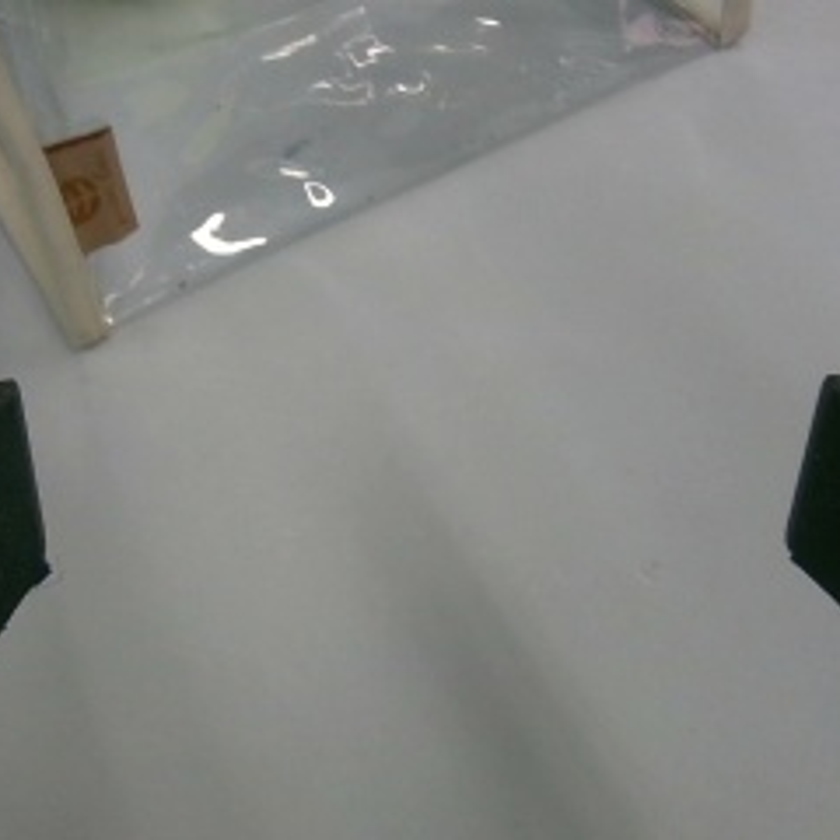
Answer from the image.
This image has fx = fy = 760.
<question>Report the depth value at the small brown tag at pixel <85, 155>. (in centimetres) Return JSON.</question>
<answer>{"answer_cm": 17.5}</answer>
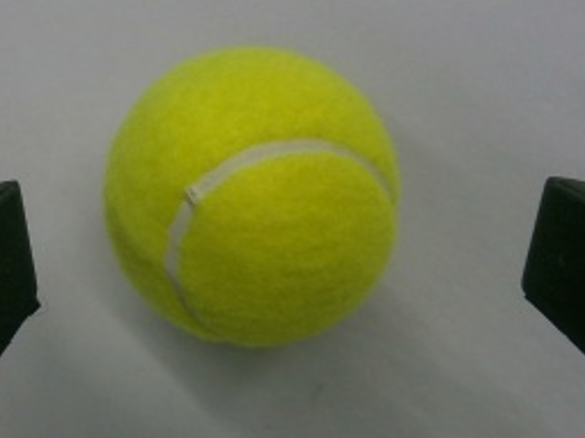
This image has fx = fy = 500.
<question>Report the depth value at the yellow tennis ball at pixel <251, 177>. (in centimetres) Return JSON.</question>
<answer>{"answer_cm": 8.7}</answer>
